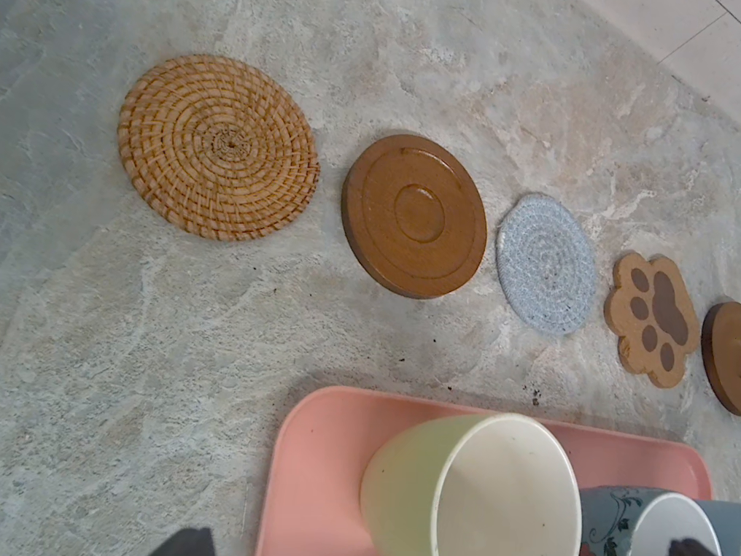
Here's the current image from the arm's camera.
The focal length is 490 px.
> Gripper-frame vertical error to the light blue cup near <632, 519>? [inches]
It's 5.4 in down in the gripper's frame.
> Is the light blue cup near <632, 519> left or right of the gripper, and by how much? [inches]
4.0 in right, roughly.
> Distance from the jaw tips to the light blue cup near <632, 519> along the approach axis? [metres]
It's 0.112 m.
